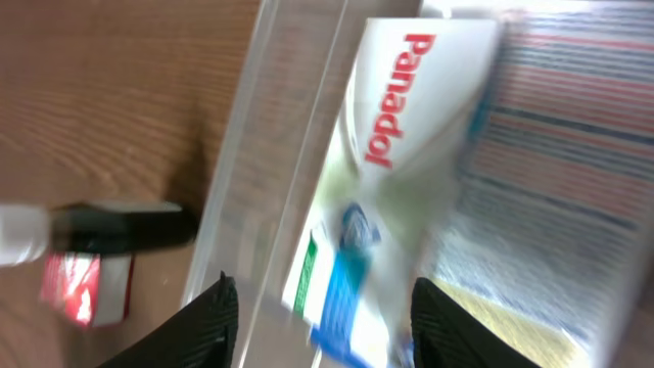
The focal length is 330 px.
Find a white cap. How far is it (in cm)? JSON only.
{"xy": [24, 219], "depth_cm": 16.5}
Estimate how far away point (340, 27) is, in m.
0.197
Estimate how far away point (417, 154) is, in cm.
10.9
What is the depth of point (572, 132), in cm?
10.7
